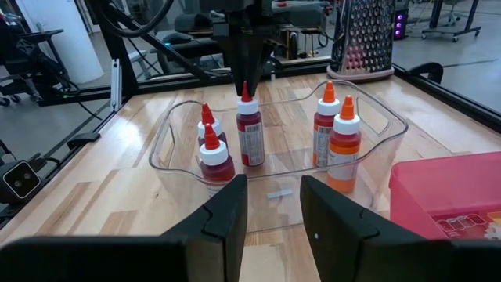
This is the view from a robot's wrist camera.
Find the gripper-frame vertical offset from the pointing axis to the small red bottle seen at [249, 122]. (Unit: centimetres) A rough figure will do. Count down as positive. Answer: 4
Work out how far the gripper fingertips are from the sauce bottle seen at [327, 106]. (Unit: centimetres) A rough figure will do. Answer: 21
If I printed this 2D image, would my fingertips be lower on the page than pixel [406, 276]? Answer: no
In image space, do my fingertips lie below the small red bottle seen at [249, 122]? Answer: yes
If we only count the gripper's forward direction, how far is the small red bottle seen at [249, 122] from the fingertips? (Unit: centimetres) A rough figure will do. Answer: 23
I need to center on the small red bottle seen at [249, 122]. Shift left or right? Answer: left
